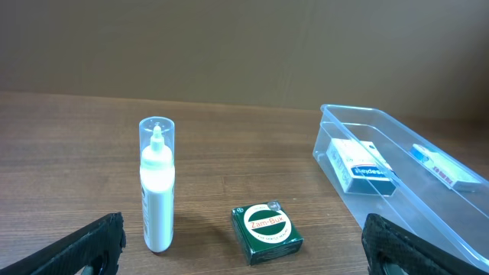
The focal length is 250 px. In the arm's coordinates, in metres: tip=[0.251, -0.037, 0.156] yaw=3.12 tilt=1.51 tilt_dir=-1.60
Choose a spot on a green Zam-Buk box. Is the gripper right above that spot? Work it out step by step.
Green Zam-Buk box: pixel (270, 239)
Spot straight below the gripper: below the image
Error right in the image ≈ 0.051 m
Error up in the image ≈ 0.112 m
Image right, in the arm's axes = (cos(yaw), sin(yaw)) = (cos(3.12), sin(3.12)) = (-1.000, 0.022)
Image up, in the arm's axes = (-sin(yaw), cos(yaw)) = (-0.022, -1.000)
Move = error right × image right + error up × image up = 0.051 × (-1.000, 0.022) + 0.112 × (-0.022, -1.000) = (-0.053, -0.111) m
New position = tip + move = (0.251, -0.037) + (-0.053, -0.111) = (0.198, -0.148) m
Length of the move = √((-0.053)² + (-0.111)²) = 0.123 m
Lined up (within 0.02 m)? 0.123 ≥ 0.02, so no
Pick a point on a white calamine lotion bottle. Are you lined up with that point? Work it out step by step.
White calamine lotion bottle: pixel (157, 126)
Spot straight below the gripper: below the image
Error right in the image ≈ -0.070 m
Error up in the image ≈ 0.118 m
Image right, in the arm's axes = (cos(yaw), sin(yaw)) = (cos(3.12), sin(3.12)) = (-1.000, 0.022)
Image up, in the arm's axes = (-sin(yaw), cos(yaw)) = (-0.022, -1.000)
Move = error right × image right + error up × image up = -0.070 × (-1.000, 0.022) + 0.118 × (-0.022, -1.000) = (0.067, -0.120) m
New position = tip + move = (0.251, -0.037) + (0.067, -0.120) = (0.318, -0.157) m
Length of the move = √(0.067² + (-0.120)²) = 0.137 m
Lined up (within 0.02 m)? 0.137 ≥ 0.02, so no
